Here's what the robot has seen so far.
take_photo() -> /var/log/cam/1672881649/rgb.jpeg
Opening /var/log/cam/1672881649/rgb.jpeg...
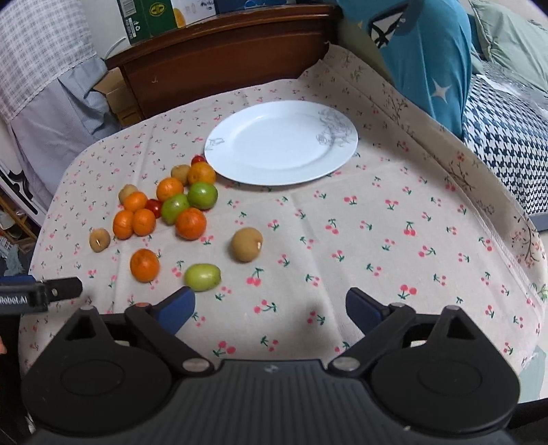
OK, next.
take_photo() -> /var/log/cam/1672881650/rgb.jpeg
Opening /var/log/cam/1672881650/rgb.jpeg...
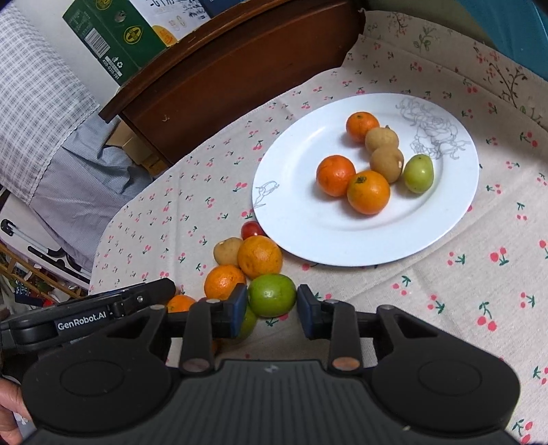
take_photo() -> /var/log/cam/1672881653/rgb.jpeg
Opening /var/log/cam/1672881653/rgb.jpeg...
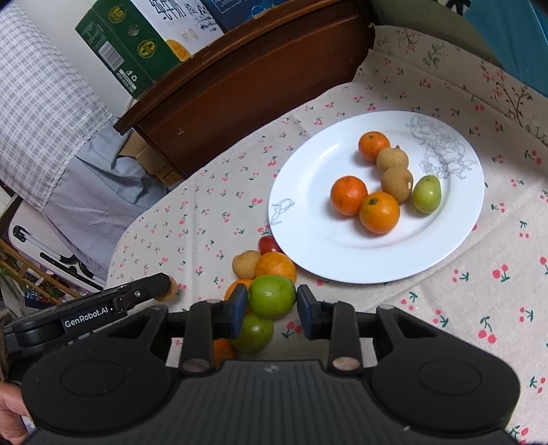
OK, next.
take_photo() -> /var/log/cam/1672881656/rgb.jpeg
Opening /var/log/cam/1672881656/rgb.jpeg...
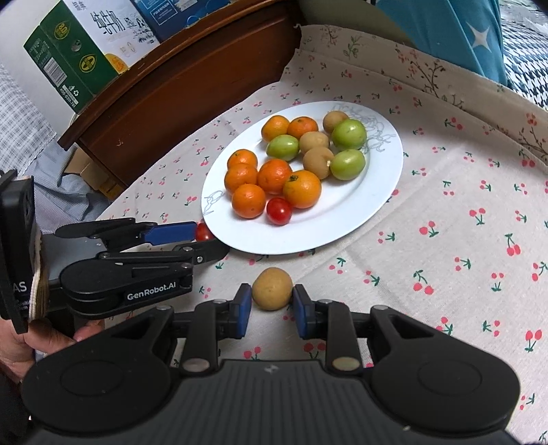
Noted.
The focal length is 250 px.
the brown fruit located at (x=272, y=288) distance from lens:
0.145 m
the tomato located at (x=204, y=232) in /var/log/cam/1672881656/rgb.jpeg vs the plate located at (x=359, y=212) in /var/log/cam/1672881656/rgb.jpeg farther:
the tomato
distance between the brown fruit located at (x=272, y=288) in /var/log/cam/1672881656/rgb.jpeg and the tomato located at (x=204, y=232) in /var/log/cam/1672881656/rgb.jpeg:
0.111 m
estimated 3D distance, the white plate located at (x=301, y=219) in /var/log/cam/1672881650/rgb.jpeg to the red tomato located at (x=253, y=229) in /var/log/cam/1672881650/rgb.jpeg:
0.040 m
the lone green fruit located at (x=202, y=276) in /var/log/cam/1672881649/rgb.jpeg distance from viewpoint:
0.203 m
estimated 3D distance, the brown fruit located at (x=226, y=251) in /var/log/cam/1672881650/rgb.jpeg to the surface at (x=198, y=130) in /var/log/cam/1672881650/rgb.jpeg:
0.308 m
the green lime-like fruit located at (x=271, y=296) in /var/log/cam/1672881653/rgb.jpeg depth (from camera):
0.140 m
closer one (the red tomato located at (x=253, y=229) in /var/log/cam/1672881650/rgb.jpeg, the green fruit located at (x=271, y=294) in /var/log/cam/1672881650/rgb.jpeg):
the green fruit
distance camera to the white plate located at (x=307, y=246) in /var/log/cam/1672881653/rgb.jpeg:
0.205 m
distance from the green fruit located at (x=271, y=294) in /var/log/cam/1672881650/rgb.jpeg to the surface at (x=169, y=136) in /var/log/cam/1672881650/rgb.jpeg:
0.396 m
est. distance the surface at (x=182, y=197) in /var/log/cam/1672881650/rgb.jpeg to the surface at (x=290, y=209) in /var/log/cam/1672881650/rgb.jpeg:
0.180 m
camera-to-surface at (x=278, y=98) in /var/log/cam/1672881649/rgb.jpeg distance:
0.422 m
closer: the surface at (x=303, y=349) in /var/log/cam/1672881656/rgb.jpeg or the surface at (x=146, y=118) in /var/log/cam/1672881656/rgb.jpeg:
the surface at (x=303, y=349) in /var/log/cam/1672881656/rgb.jpeg
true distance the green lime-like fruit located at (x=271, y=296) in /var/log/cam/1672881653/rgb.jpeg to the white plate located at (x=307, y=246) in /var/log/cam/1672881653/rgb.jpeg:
0.076 m
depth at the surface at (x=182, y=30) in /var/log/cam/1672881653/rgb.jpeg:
0.323 m
